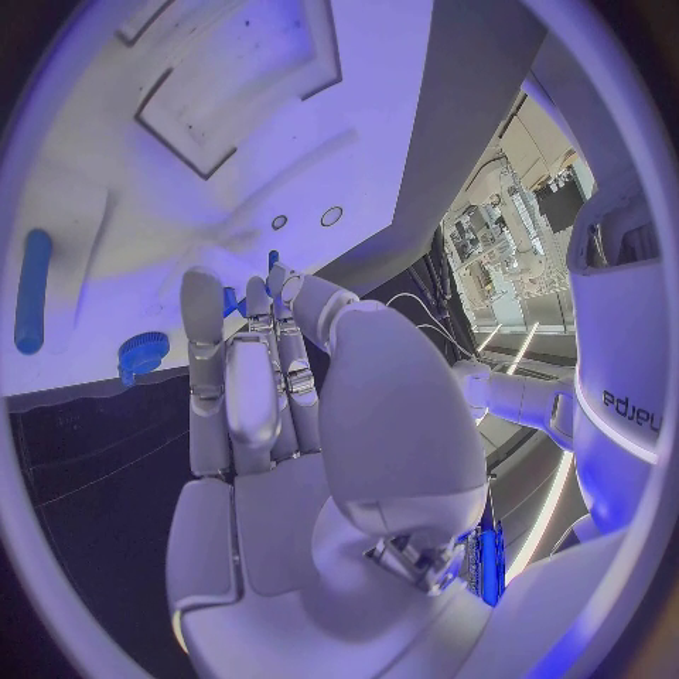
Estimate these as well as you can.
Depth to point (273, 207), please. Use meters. 0.118
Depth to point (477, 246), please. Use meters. 2.647
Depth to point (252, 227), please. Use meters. 0.123
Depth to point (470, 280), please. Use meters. 2.967
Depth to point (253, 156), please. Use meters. 0.079
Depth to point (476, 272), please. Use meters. 2.892
